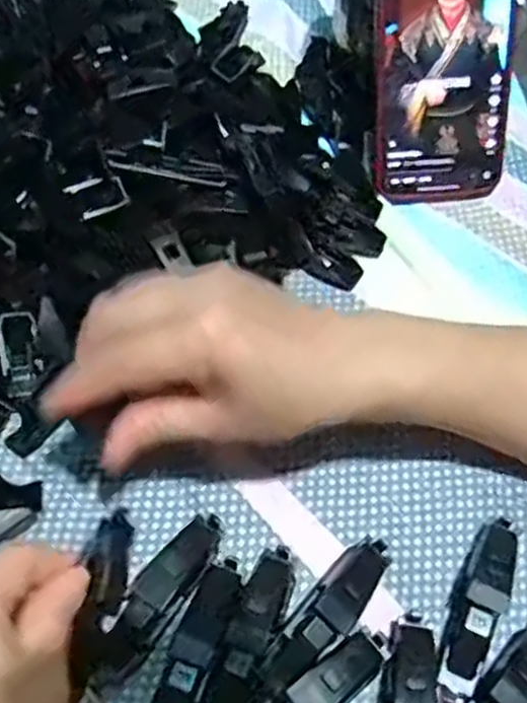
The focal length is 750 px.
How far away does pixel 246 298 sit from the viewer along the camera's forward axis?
1.000 ft

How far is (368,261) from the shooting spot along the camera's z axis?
415 mm

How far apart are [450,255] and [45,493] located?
9.88 inches

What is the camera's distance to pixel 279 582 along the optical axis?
0.33 meters

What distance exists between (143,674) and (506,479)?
0.608ft

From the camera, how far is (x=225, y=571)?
0.33 meters

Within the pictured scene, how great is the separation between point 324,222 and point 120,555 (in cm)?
20.3

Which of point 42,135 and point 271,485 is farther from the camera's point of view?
point 42,135

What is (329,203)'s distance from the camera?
1.357ft

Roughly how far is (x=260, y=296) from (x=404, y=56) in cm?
18.3

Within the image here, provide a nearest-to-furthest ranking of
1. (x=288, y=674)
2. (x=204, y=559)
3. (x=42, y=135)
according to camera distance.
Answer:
(x=288, y=674) < (x=204, y=559) < (x=42, y=135)

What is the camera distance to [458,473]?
357 millimetres

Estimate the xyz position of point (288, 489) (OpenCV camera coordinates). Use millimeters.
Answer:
(12, 65, 352)

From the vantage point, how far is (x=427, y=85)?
0.41 meters

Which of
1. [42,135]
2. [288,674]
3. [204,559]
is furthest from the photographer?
[42,135]

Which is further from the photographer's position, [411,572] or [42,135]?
[42,135]

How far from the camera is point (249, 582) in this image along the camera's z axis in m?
0.33

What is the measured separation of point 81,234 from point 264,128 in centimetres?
12.6

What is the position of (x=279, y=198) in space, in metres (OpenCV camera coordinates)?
(0.009, -0.084, 0.407)

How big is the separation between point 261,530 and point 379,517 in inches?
2.16

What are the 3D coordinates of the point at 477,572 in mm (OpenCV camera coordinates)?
(91, 93, 313)

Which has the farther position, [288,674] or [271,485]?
[271,485]

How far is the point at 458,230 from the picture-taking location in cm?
42.8
